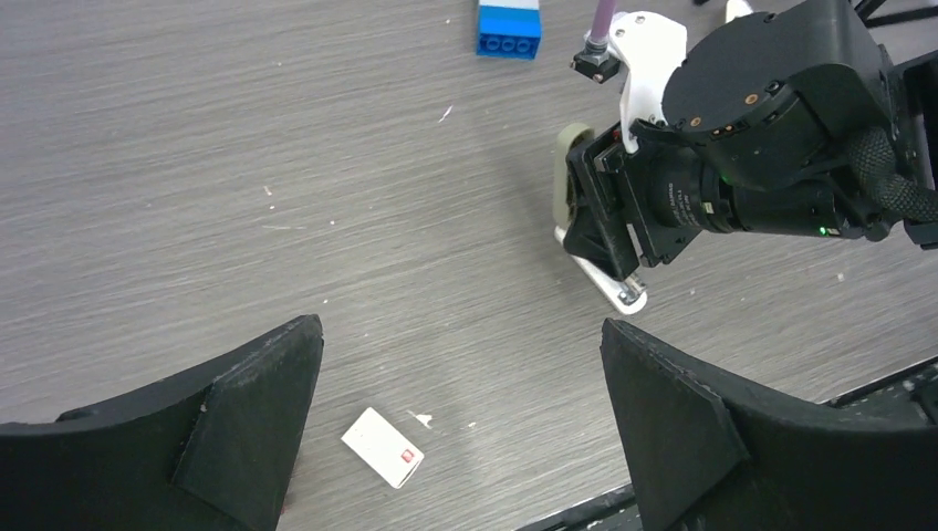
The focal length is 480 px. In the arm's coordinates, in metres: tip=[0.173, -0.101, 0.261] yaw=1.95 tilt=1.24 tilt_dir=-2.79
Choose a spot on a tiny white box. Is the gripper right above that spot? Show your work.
Tiny white box: pixel (376, 441)
Spot straight below the gripper: (432, 402)
Offset right in the picture ~ -0.041 m
Offset up in the picture ~ -0.030 m
Picture right, in the arm's axes = (cos(yaw), sin(yaw)) = (cos(1.95), sin(1.95)) = (-0.370, 0.929)
Picture up, in the arm's axes = (-sin(yaw), cos(yaw)) = (-0.929, -0.370)
Move = offset right * picture right + offset up * picture up = -0.041 * (-0.370, 0.929) + (-0.030) * (-0.929, -0.370) = (0.043, -0.027) m
New position = tip + move = (0.173, -0.101) + (0.043, -0.027) = (0.216, -0.128) m
Distance to move = sqrt(0.043**2 + (-0.027)**2) = 0.051 m
Lined up (within 0.02 m)? 0.051 >= 0.02, so no
